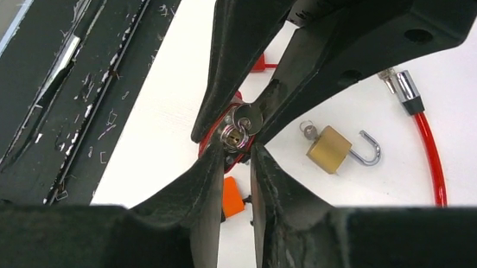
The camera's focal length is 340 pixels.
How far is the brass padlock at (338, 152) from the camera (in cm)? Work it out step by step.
Physical size ~ 4.8 cm
Opposite edges: (335, 172), (341, 135)
Apparent size = sqrt((341 - 335)**2 + (172 - 135)**2) = 37 px
Distance from the camera = focal length * physical size / apparent size = 340 * 4.8 / 37 = 44.1 cm
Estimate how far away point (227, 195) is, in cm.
38.3
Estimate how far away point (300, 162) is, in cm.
42.7
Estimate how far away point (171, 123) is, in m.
0.412
